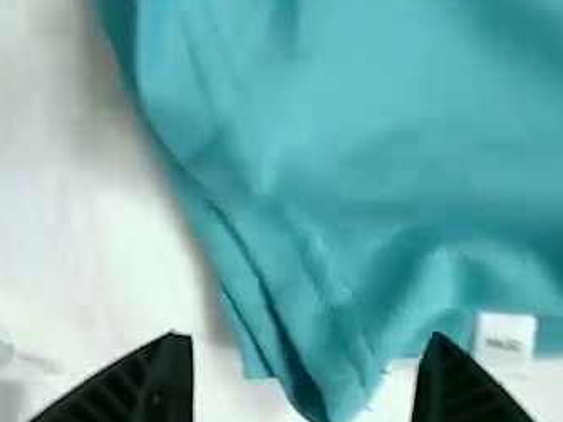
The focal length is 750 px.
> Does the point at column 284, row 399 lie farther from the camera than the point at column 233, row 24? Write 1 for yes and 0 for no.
1
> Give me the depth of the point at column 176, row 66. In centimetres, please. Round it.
19 centimeters
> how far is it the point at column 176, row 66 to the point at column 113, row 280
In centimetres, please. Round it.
6 centimeters
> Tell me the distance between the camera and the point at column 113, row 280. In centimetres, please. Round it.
21 centimeters
